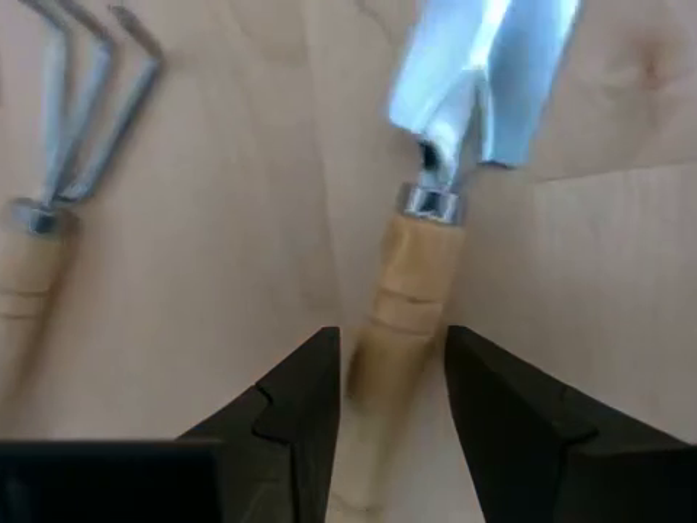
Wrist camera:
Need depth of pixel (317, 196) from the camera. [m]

0.120

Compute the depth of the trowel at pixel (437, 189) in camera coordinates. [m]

0.104

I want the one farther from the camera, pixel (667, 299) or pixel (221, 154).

pixel (221, 154)

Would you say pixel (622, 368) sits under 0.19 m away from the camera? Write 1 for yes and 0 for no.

1

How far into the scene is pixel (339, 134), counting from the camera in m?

0.118

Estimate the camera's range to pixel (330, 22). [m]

0.116

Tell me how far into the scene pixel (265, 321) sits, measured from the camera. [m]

0.126

